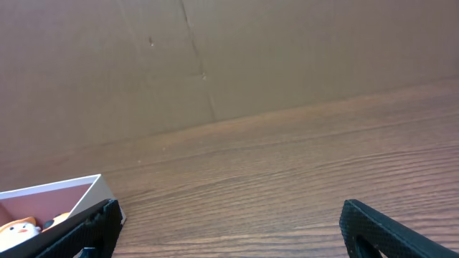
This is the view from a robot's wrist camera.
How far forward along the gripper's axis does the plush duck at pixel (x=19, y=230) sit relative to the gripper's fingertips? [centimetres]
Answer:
17.5 cm
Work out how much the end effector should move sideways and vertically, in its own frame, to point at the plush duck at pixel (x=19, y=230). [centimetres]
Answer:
31.0 cm to the left, 21.0 cm down
